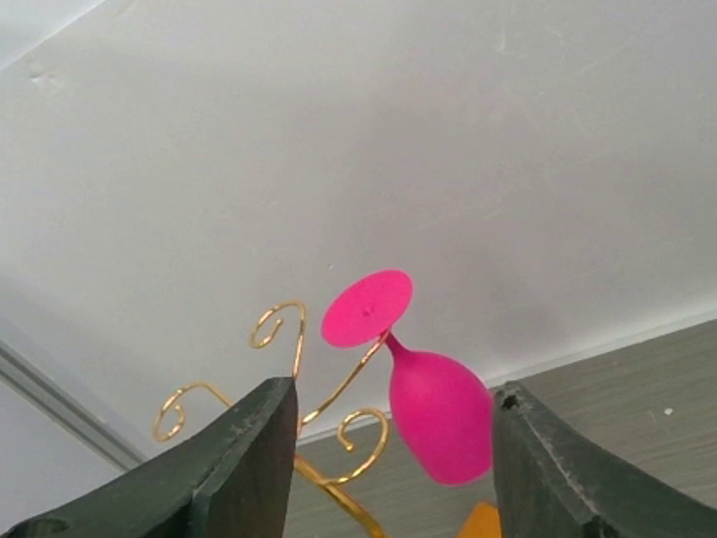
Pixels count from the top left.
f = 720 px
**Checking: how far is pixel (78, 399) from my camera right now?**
The range from the camera to pixel (78, 399) is 41.2 inches.

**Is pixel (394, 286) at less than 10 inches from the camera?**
Nope.

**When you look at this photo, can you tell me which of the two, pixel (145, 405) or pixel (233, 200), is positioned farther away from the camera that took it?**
When pixel (145, 405) and pixel (233, 200) are compared by camera distance, the farther is pixel (145, 405).

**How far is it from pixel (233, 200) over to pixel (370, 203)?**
The estimated distance from pixel (370, 203) to pixel (233, 200) is 5.9 inches.

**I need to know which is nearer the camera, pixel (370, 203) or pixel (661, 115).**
In the depth comparison of pixel (370, 203) and pixel (661, 115), the closer one is pixel (661, 115).

